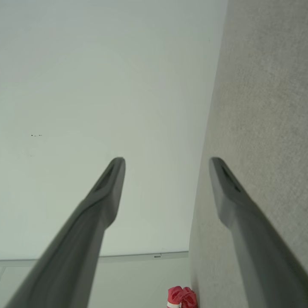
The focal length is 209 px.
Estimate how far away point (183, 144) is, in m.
0.73
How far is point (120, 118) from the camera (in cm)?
66.7
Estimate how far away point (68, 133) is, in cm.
69.4
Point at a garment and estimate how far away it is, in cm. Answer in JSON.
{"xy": [182, 297], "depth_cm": 49.5}
